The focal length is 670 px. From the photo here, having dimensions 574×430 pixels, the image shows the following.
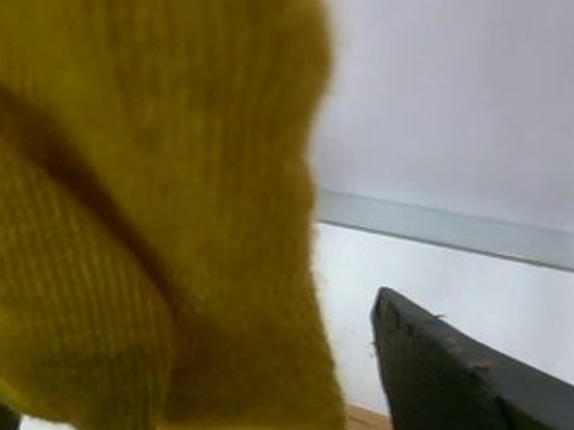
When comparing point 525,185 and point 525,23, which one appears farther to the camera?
point 525,185

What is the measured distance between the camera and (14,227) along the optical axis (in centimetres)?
6.7

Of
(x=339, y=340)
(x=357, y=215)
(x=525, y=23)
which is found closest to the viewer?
(x=525, y=23)

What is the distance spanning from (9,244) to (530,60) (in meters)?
0.280

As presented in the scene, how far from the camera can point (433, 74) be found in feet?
1.077

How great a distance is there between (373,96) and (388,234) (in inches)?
3.28

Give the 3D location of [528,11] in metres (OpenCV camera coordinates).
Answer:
(0.097, -0.083, 0.286)

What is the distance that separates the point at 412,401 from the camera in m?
0.127

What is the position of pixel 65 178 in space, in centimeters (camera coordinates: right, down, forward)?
(-2.4, -0.4, 6.9)

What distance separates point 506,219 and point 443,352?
0.291 m

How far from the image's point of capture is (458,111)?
0.341 m

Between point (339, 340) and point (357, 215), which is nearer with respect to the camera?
point (339, 340)

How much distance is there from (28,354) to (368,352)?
284 mm

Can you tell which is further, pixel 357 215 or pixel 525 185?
pixel 357 215

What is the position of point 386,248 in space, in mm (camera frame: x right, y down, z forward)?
(54, 19, 383)

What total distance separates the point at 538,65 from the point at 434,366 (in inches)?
8.86

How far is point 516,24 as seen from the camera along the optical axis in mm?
293

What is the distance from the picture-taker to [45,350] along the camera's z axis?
7.4 cm

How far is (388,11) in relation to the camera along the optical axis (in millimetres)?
310

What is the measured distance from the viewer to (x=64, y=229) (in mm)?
70

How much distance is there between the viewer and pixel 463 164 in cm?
36.6

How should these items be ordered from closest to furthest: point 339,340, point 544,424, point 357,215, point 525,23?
point 544,424
point 525,23
point 339,340
point 357,215
